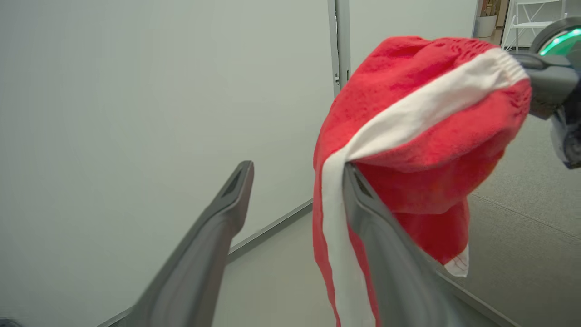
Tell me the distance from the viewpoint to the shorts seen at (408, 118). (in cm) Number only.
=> 10.1
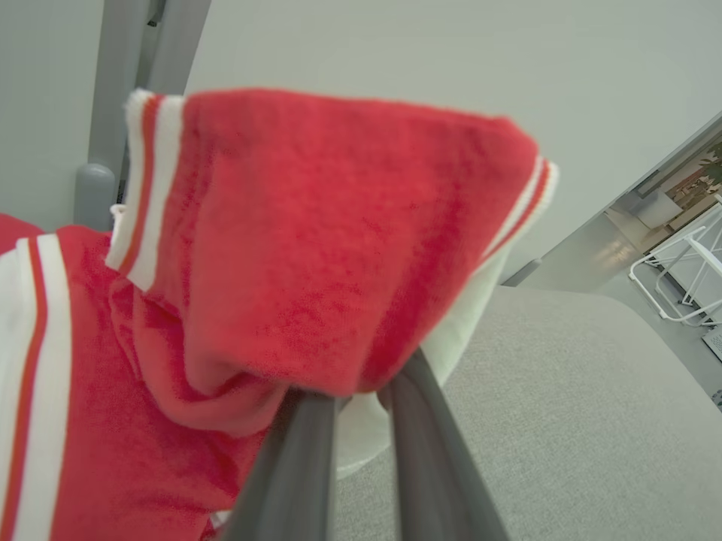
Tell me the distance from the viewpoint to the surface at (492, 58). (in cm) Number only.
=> 46.7
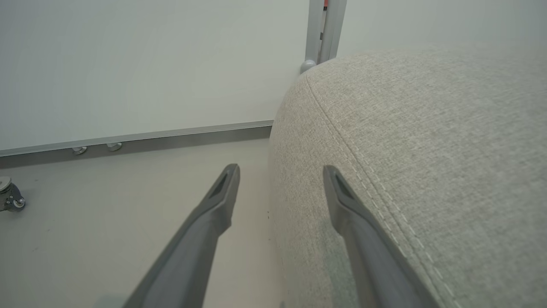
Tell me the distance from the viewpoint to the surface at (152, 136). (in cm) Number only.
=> 54.2
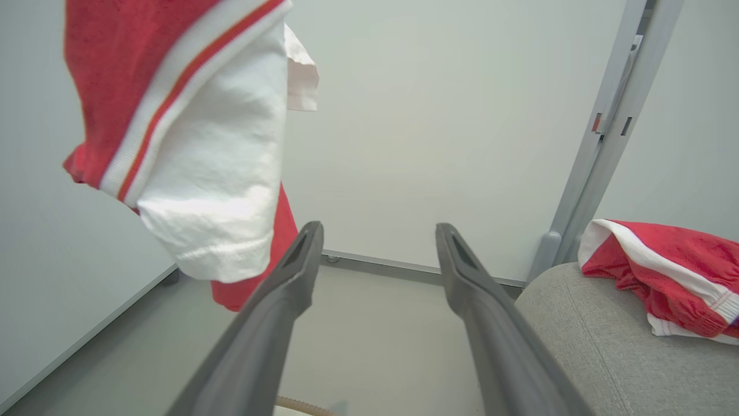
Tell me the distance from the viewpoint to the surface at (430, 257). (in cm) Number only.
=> 74.0
